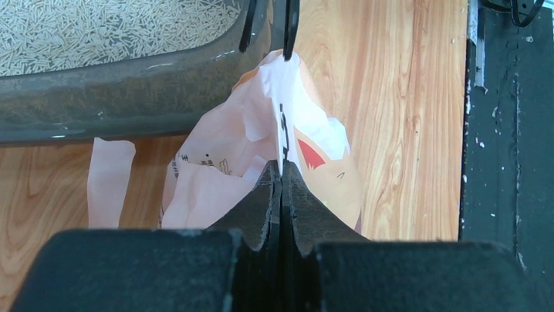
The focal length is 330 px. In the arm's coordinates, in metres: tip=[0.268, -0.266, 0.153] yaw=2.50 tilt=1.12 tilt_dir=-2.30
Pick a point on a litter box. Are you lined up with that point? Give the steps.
Litter box: at (145, 96)
Going straight down, the gripper lands at: (250, 186)
Offset right in the image ~ -0.072 m
Offset up in the image ~ 0.045 m
Image right, in the arm's axes = (cos(yaw), sin(yaw)) = (cos(2.50), sin(2.50)) = (-0.801, 0.598)
Image up, in the arm's axes = (-sin(yaw), cos(yaw)) = (-0.598, -0.801)
Move = offset right * image right + offset up * image up = -0.072 * (-0.801, 0.598) + 0.045 * (-0.598, -0.801) = (0.031, -0.079) m
Goal = tip + move = (0.268, -0.266) + (0.031, -0.079) = (0.299, -0.345) m
Length of the move = sqrt(0.031**2 + (-0.079)**2) = 0.085 m
Lined up (within 0.02 m)? 0.085 >= 0.02, so no
